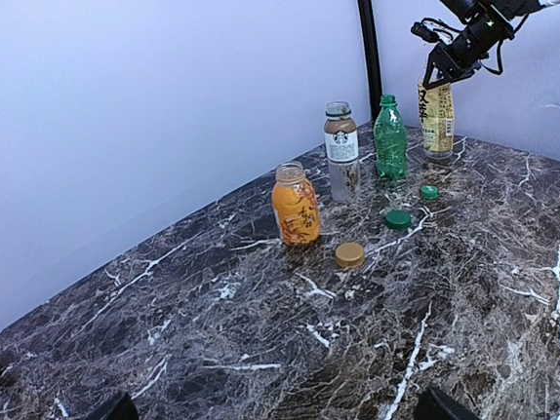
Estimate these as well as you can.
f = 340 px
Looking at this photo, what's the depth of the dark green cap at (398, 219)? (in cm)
48.1 centimetres

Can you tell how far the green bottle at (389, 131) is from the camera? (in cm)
55.2 centimetres

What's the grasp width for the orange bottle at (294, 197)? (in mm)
61 millimetres

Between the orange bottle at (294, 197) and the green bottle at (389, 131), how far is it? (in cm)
25.1 centimetres

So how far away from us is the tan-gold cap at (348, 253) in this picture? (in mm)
437 millimetres

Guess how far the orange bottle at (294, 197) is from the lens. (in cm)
44.4 centimetres

